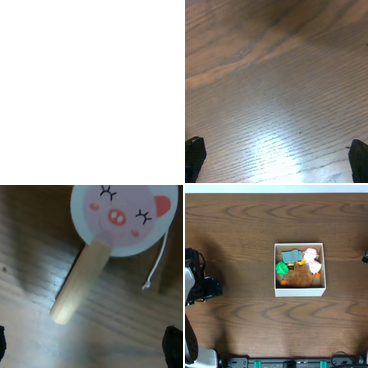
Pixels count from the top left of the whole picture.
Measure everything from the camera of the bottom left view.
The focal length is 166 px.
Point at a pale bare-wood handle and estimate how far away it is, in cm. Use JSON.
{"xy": [80, 281], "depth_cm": 9.3}
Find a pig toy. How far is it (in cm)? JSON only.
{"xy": [123, 215], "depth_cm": 7.9}
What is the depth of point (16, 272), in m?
0.110
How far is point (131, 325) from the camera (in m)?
0.124
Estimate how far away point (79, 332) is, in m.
0.132
